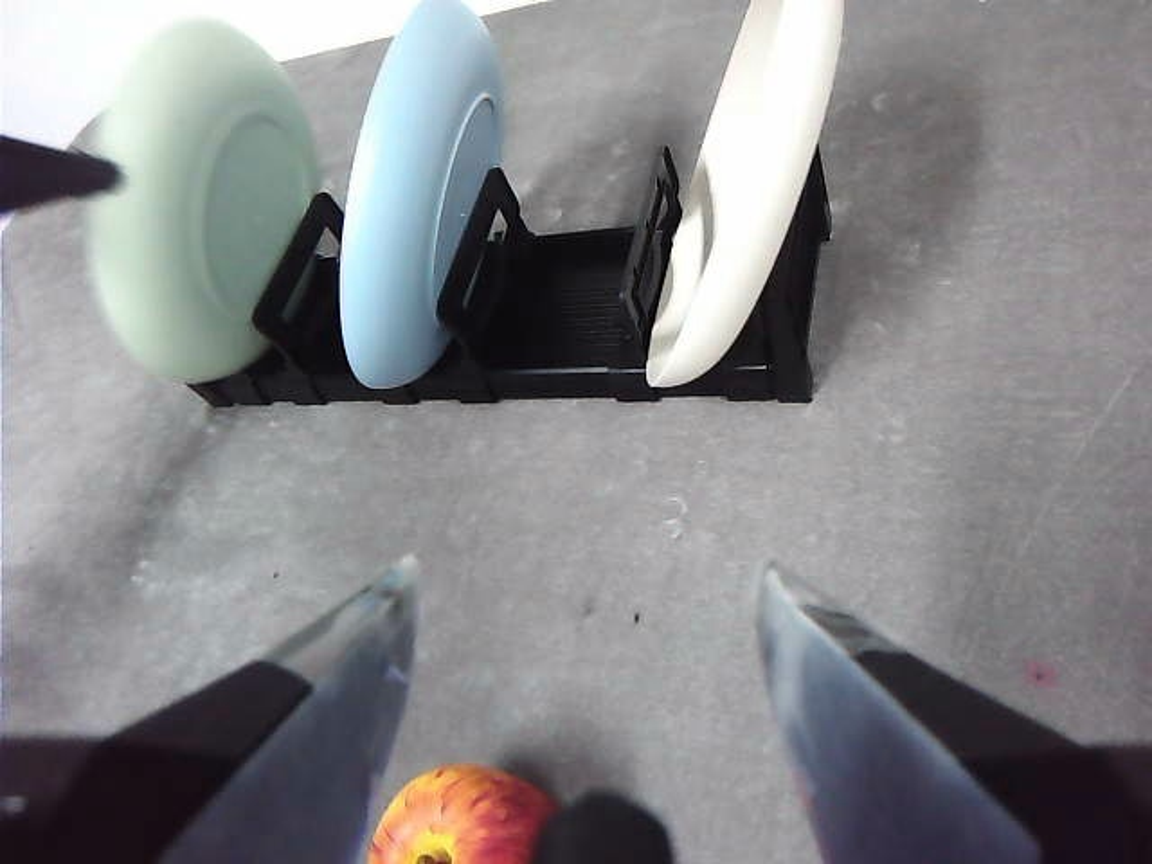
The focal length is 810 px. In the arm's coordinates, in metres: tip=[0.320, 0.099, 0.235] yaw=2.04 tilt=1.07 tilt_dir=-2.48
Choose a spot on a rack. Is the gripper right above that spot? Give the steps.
Rack: at (542, 306)
Spot straight below the gripper: (775, 861)
Error right in the image ~ -0.097 m
Error up in the image ~ 0.302 m
Image right, in the arm's axes = (cos(yaw), sin(yaw)) = (cos(2.04), sin(2.04)) = (-0.452, 0.892)
Image up, in the arm's axes = (-sin(yaw), cos(yaw)) = (-0.892, -0.452)
Move = error right * image right + error up * image up = -0.097 * (-0.452, 0.892) + 0.302 * (-0.892, -0.452) = (-0.226, -0.223) m
Goal = tip + move = (0.320, 0.099) + (-0.226, -0.223) = (0.094, -0.124) m
Distance to move = sqrt((-0.226)**2 + (-0.223)**2) = 0.317 m
Lined up (within 0.02 m)? 0.317 >= 0.02, so no
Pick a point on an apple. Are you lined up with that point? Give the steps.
Apple: at (459, 816)
Spot straight below the gripper: (775, 861)
Error right in the image ~ -0.100 m
Error up in the image ~ 0.008 m
Image right, in the arm's axes = (cos(yaw), sin(yaw)) = (cos(2.04), sin(2.04)) = (-0.452, 0.892)
Image up, in the arm's axes = (-sin(yaw), cos(yaw)) = (-0.892, -0.452)
Move = error right * image right + error up * image up = -0.100 * (-0.452, 0.892) + 0.008 * (-0.892, -0.452) = (0.038, -0.093) m
Goal = tip + move = (0.320, 0.099) + (0.038, -0.093) = (0.358, 0.006) m
Distance to move = sqrt(0.038**2 + (-0.093)**2) = 0.100 m
Lined up (within 0.02 m)? 0.100 >= 0.02, so no
